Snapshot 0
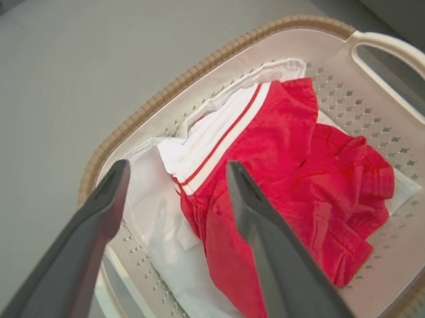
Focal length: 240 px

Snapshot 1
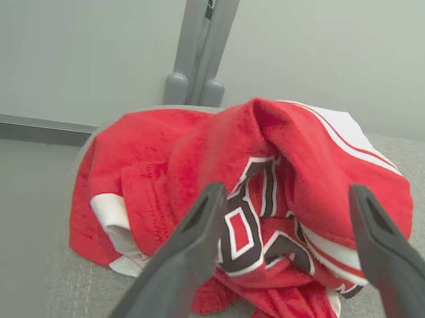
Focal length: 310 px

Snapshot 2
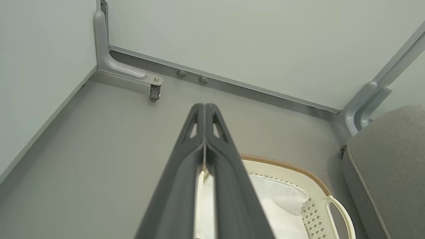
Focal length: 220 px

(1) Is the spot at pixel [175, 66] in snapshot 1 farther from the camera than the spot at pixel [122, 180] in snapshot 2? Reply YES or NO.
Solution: YES
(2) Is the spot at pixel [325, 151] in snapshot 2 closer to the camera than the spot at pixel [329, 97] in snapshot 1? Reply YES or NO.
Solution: NO
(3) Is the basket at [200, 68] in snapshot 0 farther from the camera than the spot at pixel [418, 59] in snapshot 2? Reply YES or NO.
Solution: NO
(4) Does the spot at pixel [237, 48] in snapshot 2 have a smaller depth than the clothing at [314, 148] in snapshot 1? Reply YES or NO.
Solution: NO
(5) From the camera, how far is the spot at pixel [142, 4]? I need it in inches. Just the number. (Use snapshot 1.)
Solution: 21.9
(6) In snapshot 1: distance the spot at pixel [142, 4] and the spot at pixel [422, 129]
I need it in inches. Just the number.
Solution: 28.3
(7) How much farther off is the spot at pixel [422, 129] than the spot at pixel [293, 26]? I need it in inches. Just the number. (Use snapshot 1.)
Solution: 6.3
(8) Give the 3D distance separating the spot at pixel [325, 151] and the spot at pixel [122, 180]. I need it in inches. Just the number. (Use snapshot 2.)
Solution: 28.8
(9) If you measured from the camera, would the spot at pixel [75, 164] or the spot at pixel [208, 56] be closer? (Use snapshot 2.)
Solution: spot at pixel [75, 164]
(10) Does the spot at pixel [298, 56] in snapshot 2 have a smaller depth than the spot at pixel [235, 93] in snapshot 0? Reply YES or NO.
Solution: NO
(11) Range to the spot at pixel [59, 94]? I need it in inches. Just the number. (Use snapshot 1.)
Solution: 25.9
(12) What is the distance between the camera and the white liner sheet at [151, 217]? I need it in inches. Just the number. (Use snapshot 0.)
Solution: 10.5
